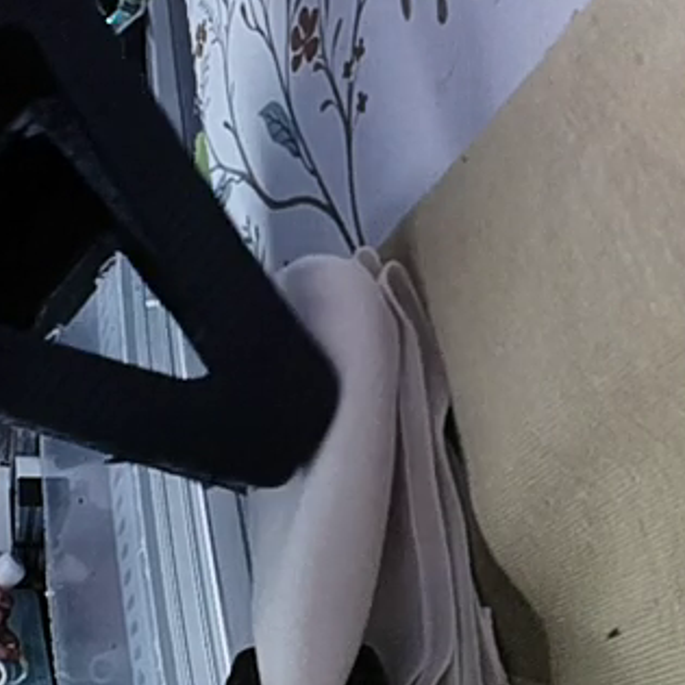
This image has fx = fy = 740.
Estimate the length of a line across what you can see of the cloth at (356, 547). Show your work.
True size ≈ 2.8 cm
Endpoints: (253, 569), (464, 524)
Size in the image = √((464 - 253)² + (569 - 524)²) = 216 px
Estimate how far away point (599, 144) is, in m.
0.078
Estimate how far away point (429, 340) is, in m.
0.105
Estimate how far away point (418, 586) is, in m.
0.087
